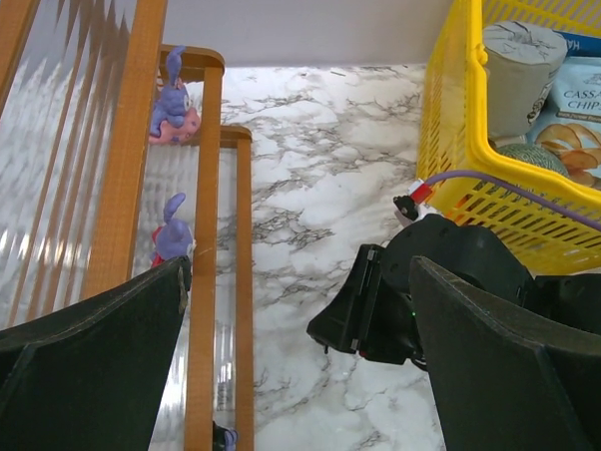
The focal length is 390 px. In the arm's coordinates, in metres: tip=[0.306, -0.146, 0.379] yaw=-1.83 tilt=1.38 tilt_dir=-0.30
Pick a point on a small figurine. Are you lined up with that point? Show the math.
Small figurine: at (176, 122)
Spot straight below the gripper: (246, 374)
Gap right in the image ≈ -0.093 m
Gap up in the image ≈ 0.204 m
Image right, in the arm's axes = (cos(yaw), sin(yaw)) = (cos(-1.83), sin(-1.83)) = (-0.256, -0.967)
Image up, in the arm's axes = (-sin(yaw), cos(yaw)) = (0.967, -0.256)
Move = gap right * image right + gap up * image up = -0.093 * (-0.256, -0.967) + 0.204 * (0.967, -0.256) = (0.221, 0.038) m
New position = tip + move = (0.306, -0.146) + (0.221, 0.038) = (0.527, -0.108) m
Length of the move = sqrt(0.221^2 + 0.038^2) = 0.224 m
Lined up (within 0.02 m)? 0.224 >= 0.02, so no
